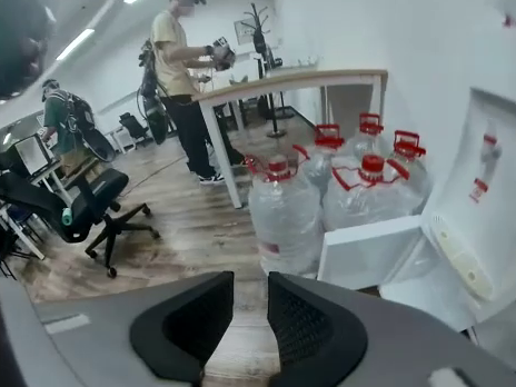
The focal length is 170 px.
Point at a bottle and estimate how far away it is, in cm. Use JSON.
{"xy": [286, 210], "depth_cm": 51.6}
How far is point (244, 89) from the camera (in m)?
0.74
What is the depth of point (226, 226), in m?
1.07
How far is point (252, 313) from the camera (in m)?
0.62
